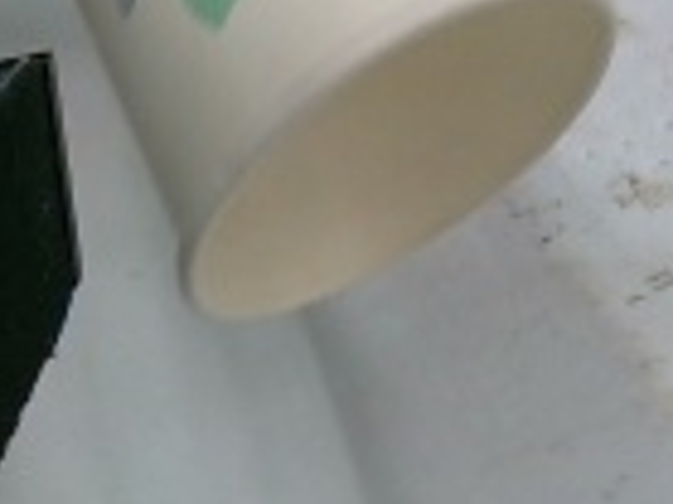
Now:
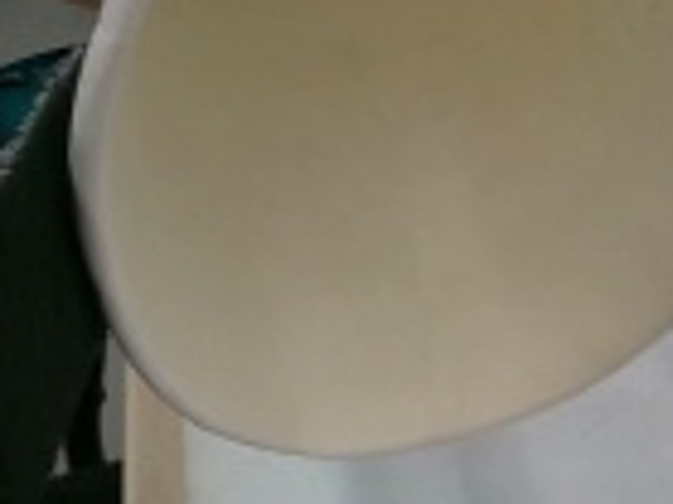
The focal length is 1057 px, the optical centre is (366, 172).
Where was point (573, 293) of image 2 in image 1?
[298, 200]
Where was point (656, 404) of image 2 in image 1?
[407, 263]
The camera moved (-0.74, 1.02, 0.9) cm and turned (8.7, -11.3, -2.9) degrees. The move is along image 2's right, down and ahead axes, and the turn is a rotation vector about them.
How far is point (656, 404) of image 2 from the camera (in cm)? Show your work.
Match in image 1: (407, 263)
Lens distortion: small
With the camera's turn undone = (407, 263) rotated by (-8.7, 11.3, 2.9) degrees = (615, 441)
Parallax in x = 615 - 656 = -41 px
Pixels from centre = 615 - 366 = 249 px
Depth = (focal length * move right - pixels from centre * move ahead) / parallax = (1057 * (-0.74) - 249 * 0.9) / (-41) = (-782.18 - 224.1) / (-41) = -1006.28 / (-41) = 24.5 cm
